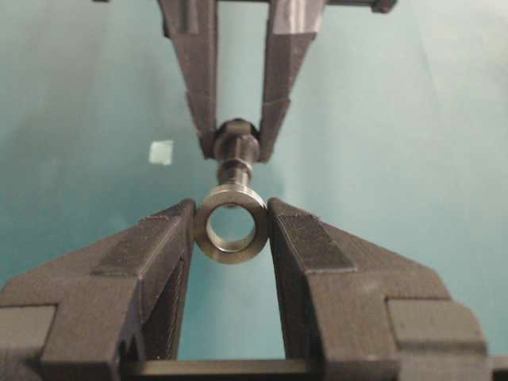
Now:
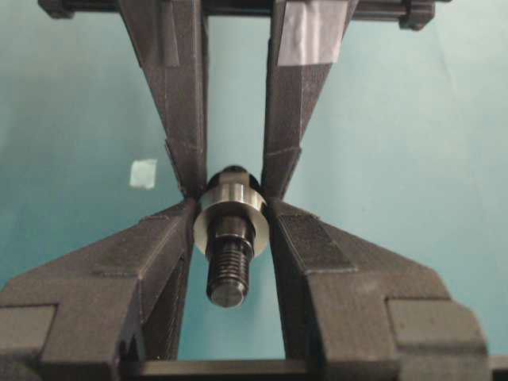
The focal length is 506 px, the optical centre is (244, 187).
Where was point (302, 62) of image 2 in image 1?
[292, 31]
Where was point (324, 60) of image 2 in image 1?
[308, 30]
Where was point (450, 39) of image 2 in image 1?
[427, 39]
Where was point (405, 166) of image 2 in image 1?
[385, 142]
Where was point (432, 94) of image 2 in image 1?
[410, 84]
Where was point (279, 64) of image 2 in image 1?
[274, 33]
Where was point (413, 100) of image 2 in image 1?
[393, 89]
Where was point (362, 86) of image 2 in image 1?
[348, 77]
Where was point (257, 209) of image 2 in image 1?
moved
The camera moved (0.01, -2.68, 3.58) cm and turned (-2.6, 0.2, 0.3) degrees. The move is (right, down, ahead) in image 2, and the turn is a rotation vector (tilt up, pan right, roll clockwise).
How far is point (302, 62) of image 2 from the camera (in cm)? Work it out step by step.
Match in image 1: (292, 31)
Lens distortion: small
Without the rotation = (292, 31) rotated by (2.6, -0.2, -0.3) degrees = (290, 5)
Shift in y = 5 - 62 = -57 px
Pixels from centre = 5 - 187 = -182 px
Depth = (focal length * move down - pixels from centre * move ahead) / shift = (506 * (-2.68) - (-182) * 3.58) / (-57) = (-1356.08 - (-651.56)) / (-57) = -704.52 / (-57) = 12.4 cm
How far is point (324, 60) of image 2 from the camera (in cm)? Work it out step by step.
Match in image 1: (308, 30)
Lens distortion: small
Without the rotation = (308, 30) rotated by (2.6, -0.2, -0.3) degrees = (306, 4)
Shift in y = 4 - 60 = -56 px
Pixels from centre = 4 - 187 = -183 px
Depth = (focal length * move down - pixels from centre * move ahead) / shift = (506 * (-2.68) - (-183) * 3.58) / (-56) = (-1356.08 - (-655.14)) / (-56) = -700.94 / (-56) = 12.5 cm
